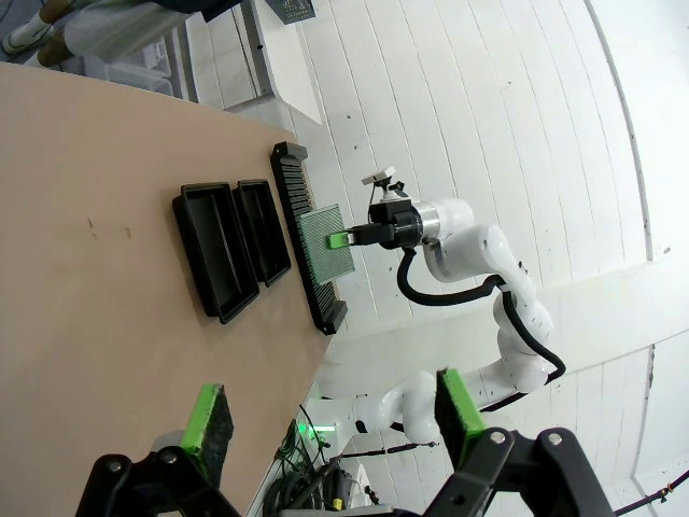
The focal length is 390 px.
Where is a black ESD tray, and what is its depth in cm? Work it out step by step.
Pixel: (207, 215)
Edges: (197, 184), (235, 314)
Apparent size = sqrt((235 - 197)^2 + (314 - 184)^2) = 135 px
True size ≈ 19.0 cm
Depth = focal length * true size / apparent size = 390 * 19.0 / 135 = 54.9 cm
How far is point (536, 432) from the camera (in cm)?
218.8
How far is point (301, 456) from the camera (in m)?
0.99
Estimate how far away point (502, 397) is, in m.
0.88
